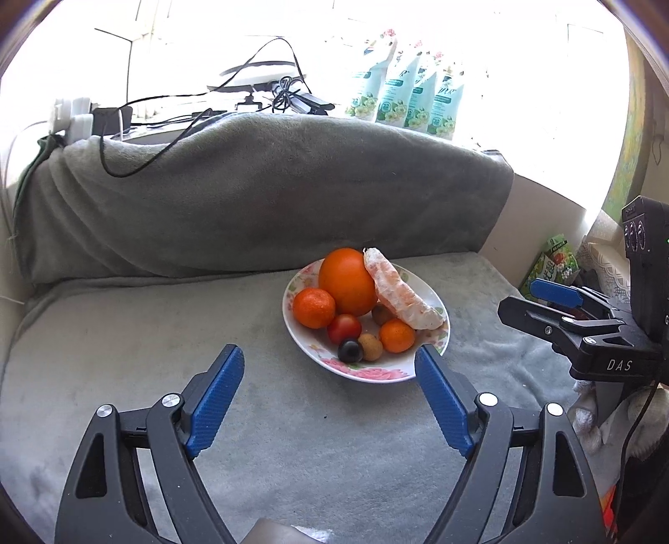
1. Tell me which of the dark grape located at column 350, row 350 and the grey-covered backrest located at column 259, row 197 sits nearer to the lens. Tell me briefly.
The dark grape is in front.
2. how far the point at column 139, row 335 from the grey-covered backrest located at column 259, row 197
Roughly is fine. Tell me briefly.
Somewhere around 20 cm.
3. The dark grape located at column 350, row 350 from the point at column 258, row 163, distance? Roughly is fine. Tell me briefly.
roughly 20 cm
4. From this vantage point, how far off is the peeled pomelo segment located at column 402, row 295? Roughly is fine. Tell me briefly.
It's about 23 cm away.
5. Let me check the distance from the point at column 519, row 224 to the peeled pomelo segment located at column 402, row 295. Roughly is fine. Tell me briefly.
Looks like 48 cm.
6. From the camera's point of view, how much farther is the point at column 450, row 81 than the point at column 358, row 450? Roughly is fine. Tell me briefly.
It's 21 cm farther away.
7. What's the depth to the point at column 519, row 224? Roughly is fine. Tell me briefly.
About 47 cm.
